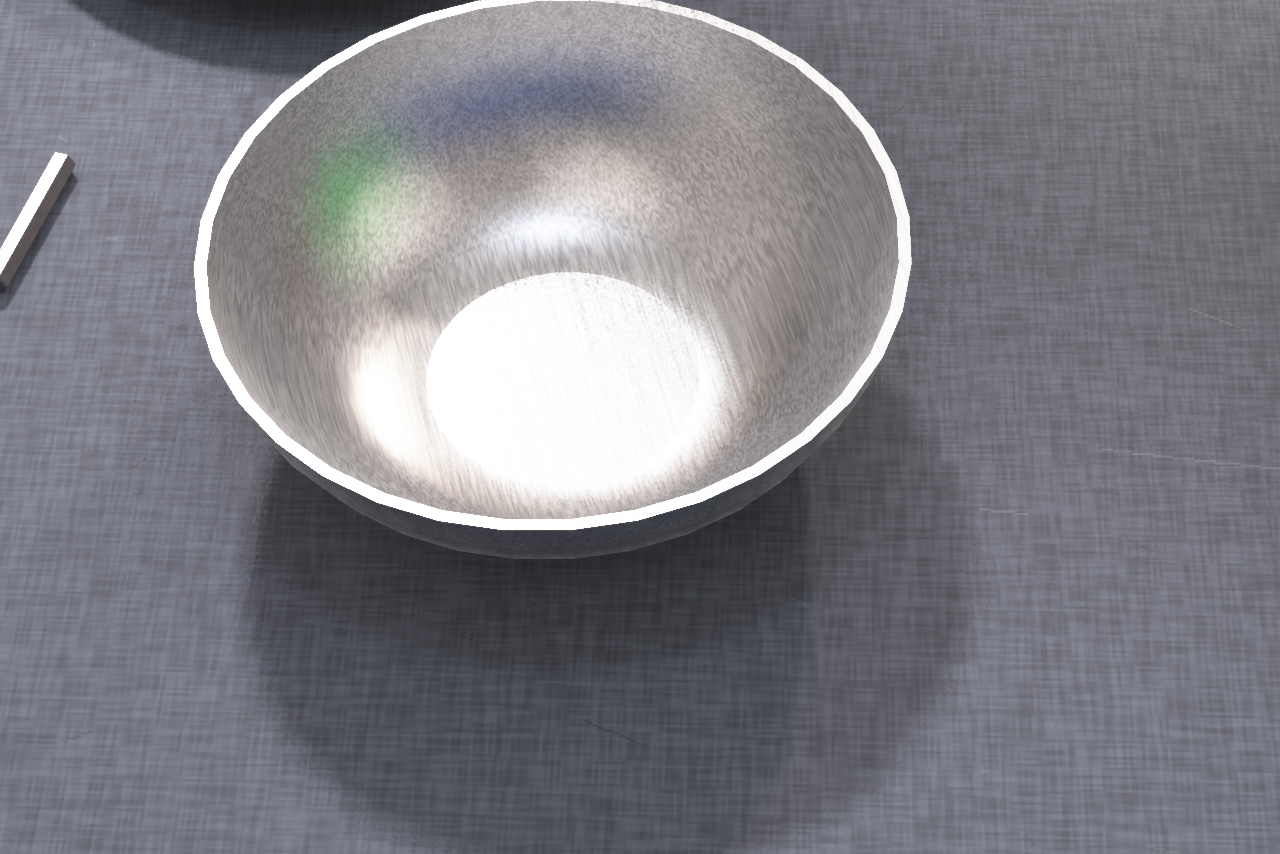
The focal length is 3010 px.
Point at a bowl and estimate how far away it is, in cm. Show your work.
Location: (553, 273)
Edge pixels: (195, 279), (908, 279)
Size in pixels = 908 − 195 = 713 px
Actual size ≈ 17.0 cm
Distance = focal length × actual size / size in pixels = 3010 × 17.0 / 713 = 71.8 cm
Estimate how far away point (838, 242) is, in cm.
75.2
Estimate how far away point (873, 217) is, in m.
0.739
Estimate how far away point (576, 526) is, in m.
0.669
